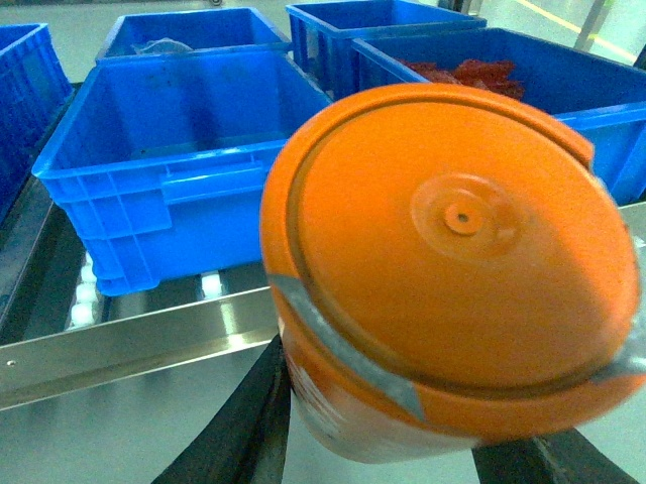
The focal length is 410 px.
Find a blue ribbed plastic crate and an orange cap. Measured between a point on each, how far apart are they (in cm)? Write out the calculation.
Blue ribbed plastic crate: at (163, 146), depth ≈ 77.2 cm
Orange cap: at (440, 217), depth ≈ 6.2 cm
Difference in the image plane ≈ 39.1 cm
Depth difference = 77.2 − 6.2 = 71.0 cm
Distance = √(difference in the image plane² + depth difference²) = √(39.1² + 71.0²) = 81.1 cm
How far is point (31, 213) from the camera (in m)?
0.573
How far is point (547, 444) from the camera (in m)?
0.068
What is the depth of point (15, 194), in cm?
66.0
